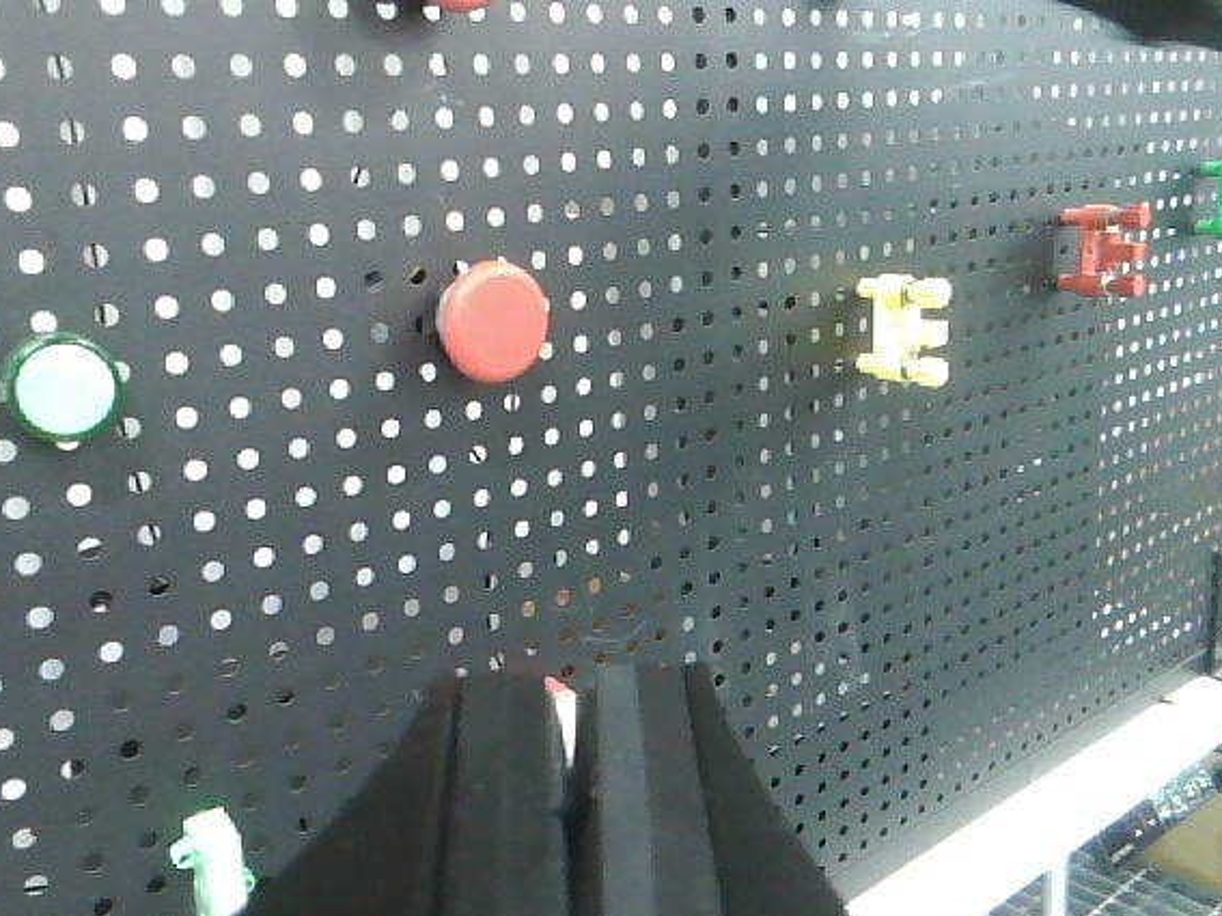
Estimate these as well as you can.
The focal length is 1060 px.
### Could you tell me whether the red button would fit into a gap 0.06 m wide?
Yes

### How far is the red button from me, looking through this camera? [meters] Roughly is fine.
Approx. 0.33 m

